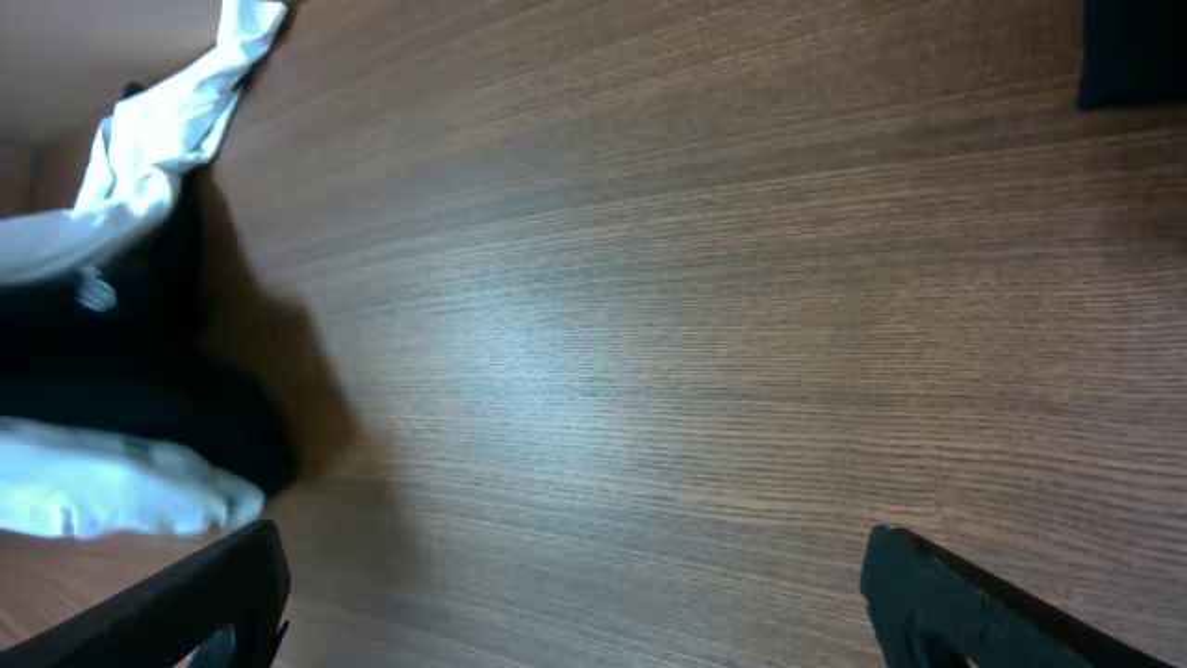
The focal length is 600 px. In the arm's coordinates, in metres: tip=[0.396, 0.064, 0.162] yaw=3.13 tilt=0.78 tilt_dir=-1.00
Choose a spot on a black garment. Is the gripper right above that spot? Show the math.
Black garment: pixel (1156, 71)
Going straight down, the gripper lands at: (793, 496)
Offset right in the picture ≈ 0.129 m
Offset up in the picture ≈ 0.143 m
Picture right, in the arm's axes = (cos(yaw), sin(yaw)) = (cos(3.13), sin(3.13)) = (-1.000, 0.012)
Picture up, in the arm's axes = (-sin(yaw), cos(yaw)) = (-0.012, -1.000)
Move = offset right × picture right + offset up × picture up = 0.129 × (-1.000, 0.012) + 0.143 × (-0.012, -1.000) = (-0.131, -0.141) m
Target = tip + move = (0.396, 0.064) + (-0.131, -0.141) = (0.265, -0.077) m
Distance to move = √((-0.131)² + (-0.141)²) = 0.192 m
Lined up (within 0.02 m)? 0.192 ≥ 0.02, so no
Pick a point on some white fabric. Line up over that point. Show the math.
White fabric: pixel (93, 483)
Going straight down, the gripper lands at: (793, 496)
Offset right in the picture ≈ -0.366 m
Offset up in the picture ≈ -0.002 m
Picture right, in the arm's axes = (cos(yaw), sin(yaw)) = (cos(3.13), sin(3.13)) = (-1.000, 0.012)
Picture up, in the arm's axes = (-sin(yaw), cos(yaw)) = (-0.012, -1.000)
Move = offset right × picture right + offset up × picture up = -0.366 × (-1.000, 0.012) + (-0.002) × (-0.012, -1.000) = (0.366, -0.002) m
Target = tip + move = (0.396, 0.064) + (0.366, -0.002) = (0.762, 0.062) m
Distance to move = √(0.366² + (-0.002)²) = 0.366 m
Lined up before the move (within 0.02 m)? 0.366 ≥ 0.02, so no
